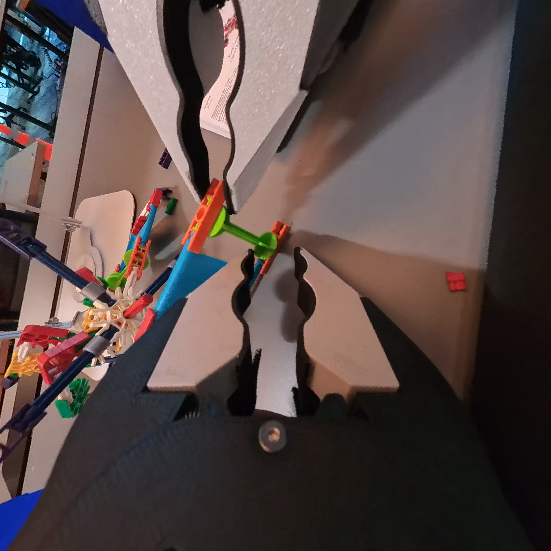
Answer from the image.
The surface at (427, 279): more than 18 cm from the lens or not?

no

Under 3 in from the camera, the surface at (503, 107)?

no

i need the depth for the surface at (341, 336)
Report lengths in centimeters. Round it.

8 cm

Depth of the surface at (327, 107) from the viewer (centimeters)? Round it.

16 cm

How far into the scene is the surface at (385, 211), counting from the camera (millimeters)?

129 mm

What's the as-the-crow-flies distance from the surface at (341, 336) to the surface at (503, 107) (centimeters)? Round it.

13 cm

